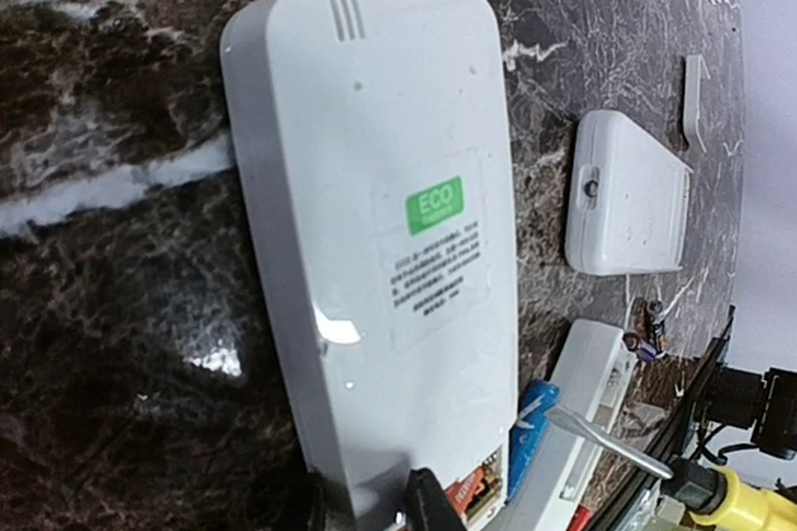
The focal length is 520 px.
Which way and how far, horizontally and vertically, to line the fingers up with the remote control @ (384,246), in inches? Number only. Count right and down as positive.

[+0.1, -2.0]

how much further does the gripper need to advance to be level with the remote control @ (384,246)
In inches, please. Number only.

0.4

